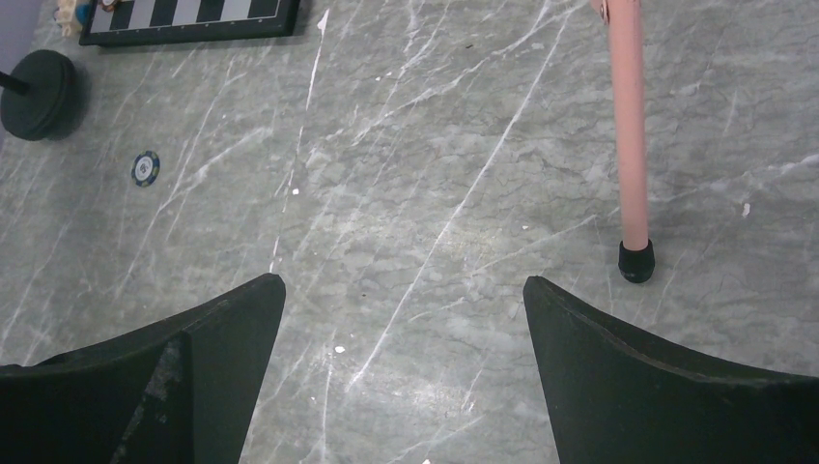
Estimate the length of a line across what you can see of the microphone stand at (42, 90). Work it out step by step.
Actual span ≈ 11.1 cm
Edges: (42, 49), (42, 138)
Apparent span = 138 - 49 = 89 px
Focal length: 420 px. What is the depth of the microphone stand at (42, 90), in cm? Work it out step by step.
Distance = focal length × actual span / apparent span = 420 × 11.1 / 89 = 52.4 cm
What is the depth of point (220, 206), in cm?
40.4
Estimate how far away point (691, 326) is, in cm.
24.8
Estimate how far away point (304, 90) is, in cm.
38.7
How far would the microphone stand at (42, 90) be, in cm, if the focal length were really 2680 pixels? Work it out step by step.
Distance = focal length × actual span / apparent span = 2680 × 11.1 / 89 = 334.2 cm
